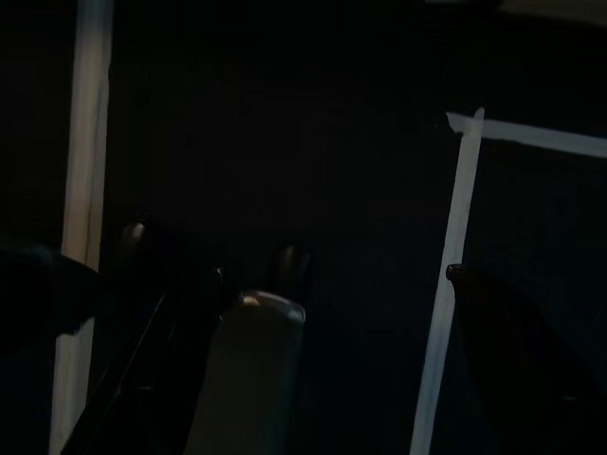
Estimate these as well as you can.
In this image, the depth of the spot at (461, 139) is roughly 68 centimeters.
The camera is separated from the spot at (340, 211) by 68 centimeters.
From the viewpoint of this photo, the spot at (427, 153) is 68 centimeters away.
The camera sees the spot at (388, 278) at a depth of 68 centimeters.
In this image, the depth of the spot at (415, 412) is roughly 70 centimeters.
